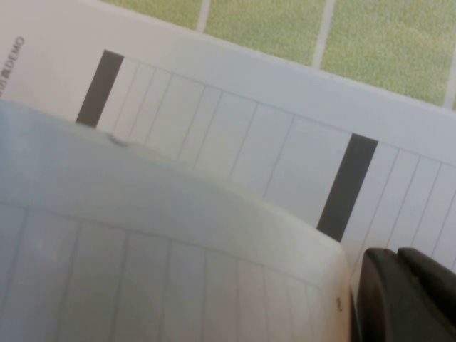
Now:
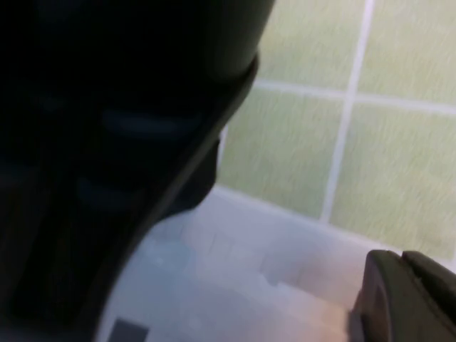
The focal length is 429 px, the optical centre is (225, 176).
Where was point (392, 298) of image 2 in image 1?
on the gripper
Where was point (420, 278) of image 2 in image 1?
on the gripper
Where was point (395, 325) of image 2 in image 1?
on the gripper
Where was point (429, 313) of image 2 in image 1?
on the gripper
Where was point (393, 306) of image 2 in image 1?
on the gripper
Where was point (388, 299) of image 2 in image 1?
on the gripper
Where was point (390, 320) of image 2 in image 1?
on the gripper
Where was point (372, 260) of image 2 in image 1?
on the gripper
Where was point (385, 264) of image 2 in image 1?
on the gripper
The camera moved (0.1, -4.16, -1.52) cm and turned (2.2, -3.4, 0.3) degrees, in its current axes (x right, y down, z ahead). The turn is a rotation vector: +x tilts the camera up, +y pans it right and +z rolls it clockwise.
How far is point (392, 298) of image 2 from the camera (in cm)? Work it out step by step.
Same point in image 1: it moves with the camera, so can't triangulate
Depth by eye ≈ 8.6 cm
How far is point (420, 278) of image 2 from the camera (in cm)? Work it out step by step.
Same point in image 1: it moves with the camera, so can't triangulate
Depth by eye ≈ 9.5 cm
